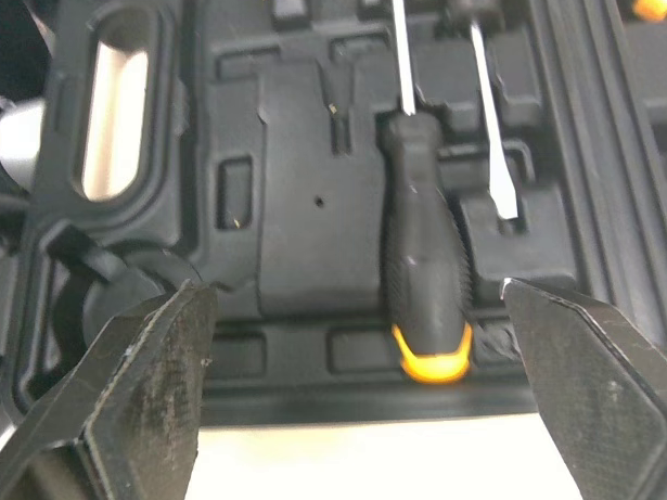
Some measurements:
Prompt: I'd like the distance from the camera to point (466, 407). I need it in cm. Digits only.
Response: 11.9

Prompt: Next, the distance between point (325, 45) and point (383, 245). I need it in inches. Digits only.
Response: 3.5

